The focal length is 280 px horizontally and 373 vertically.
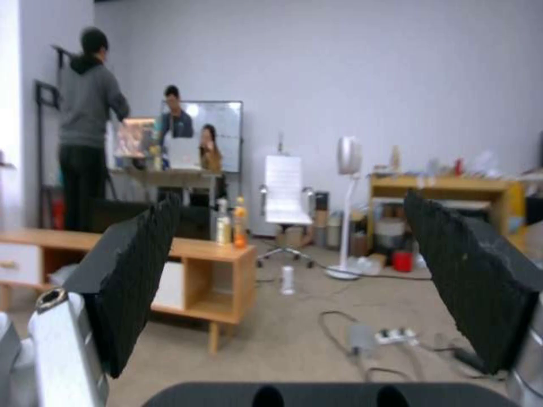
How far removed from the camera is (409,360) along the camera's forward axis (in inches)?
54.99

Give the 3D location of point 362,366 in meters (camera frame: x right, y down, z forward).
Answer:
(0.442, 0.610, 1.349)

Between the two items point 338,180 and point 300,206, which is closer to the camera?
point 300,206

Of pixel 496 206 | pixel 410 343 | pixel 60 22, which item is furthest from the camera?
pixel 60 22

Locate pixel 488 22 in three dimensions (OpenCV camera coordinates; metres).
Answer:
(3.022, -1.877, 3.869)

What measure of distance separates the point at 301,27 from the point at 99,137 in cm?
328.9

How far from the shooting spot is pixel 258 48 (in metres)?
4.58

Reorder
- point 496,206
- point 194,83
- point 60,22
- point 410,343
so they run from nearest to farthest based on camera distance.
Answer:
1. point 410,343
2. point 496,206
3. point 60,22
4. point 194,83

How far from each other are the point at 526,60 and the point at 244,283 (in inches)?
183.11

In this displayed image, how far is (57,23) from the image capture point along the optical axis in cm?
379.3

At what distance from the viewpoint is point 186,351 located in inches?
56.28

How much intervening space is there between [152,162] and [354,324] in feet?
7.92

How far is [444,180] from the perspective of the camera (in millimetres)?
3085

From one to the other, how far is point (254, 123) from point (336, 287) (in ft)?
9.37

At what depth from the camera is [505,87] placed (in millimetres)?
3840

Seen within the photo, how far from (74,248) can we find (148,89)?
403.1 centimetres

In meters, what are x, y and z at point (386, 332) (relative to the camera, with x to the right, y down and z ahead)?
(0.636, 0.554, 1.544)

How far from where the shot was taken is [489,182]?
115.99 inches

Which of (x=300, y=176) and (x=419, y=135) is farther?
(x=419, y=135)

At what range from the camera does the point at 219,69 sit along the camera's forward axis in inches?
185.98

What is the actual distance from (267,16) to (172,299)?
4.09 metres

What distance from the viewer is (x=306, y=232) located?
3.97 meters
